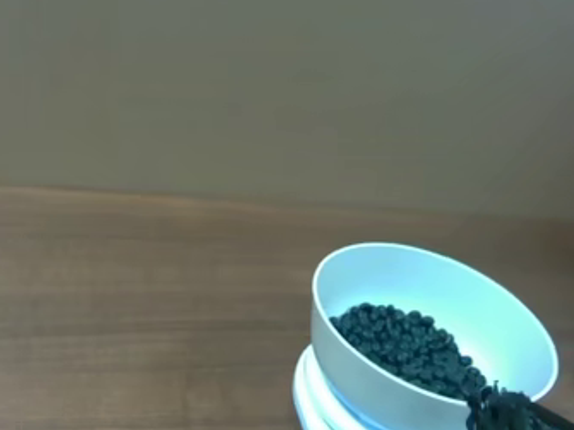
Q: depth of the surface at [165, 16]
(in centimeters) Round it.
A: ~56 centimeters.
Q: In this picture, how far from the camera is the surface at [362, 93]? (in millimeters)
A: ~659 millimeters.
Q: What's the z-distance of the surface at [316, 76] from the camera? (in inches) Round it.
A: ~25 inches.
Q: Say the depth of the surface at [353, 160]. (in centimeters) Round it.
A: ~70 centimeters.
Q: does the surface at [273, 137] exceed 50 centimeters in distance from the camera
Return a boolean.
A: True
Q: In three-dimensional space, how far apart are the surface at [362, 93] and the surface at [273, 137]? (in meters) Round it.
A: ~0.11 meters.
